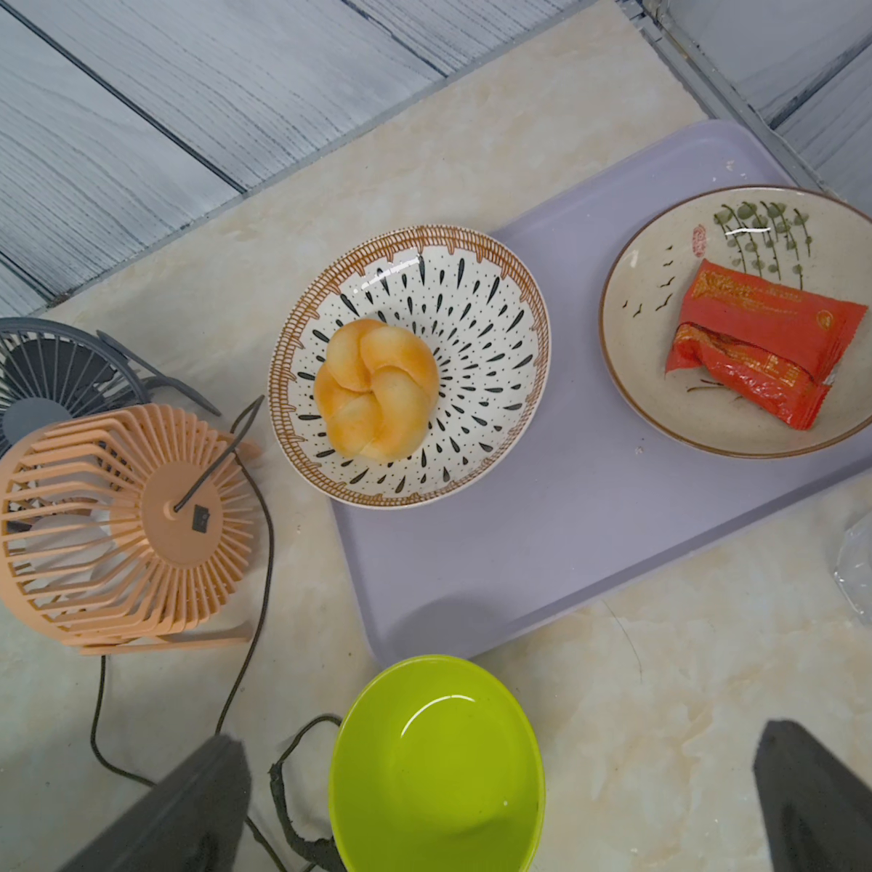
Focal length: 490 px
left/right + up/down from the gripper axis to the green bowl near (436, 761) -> The alignment correction needed for the green bowl near (436, 761) in the gripper frame is 0.025 m to the left and 0.180 m down.
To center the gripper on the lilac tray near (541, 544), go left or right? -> Hmm, right.
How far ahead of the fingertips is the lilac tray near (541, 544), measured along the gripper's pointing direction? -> 0.196 m along the approach axis.
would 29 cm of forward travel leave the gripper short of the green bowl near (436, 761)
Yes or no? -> No
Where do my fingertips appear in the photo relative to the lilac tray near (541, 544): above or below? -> The fingertips appear below the lilac tray near (541, 544) in the photo.
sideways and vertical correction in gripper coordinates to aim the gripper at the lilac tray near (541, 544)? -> The gripper should go 0.039 m to the right and 0.093 m down.
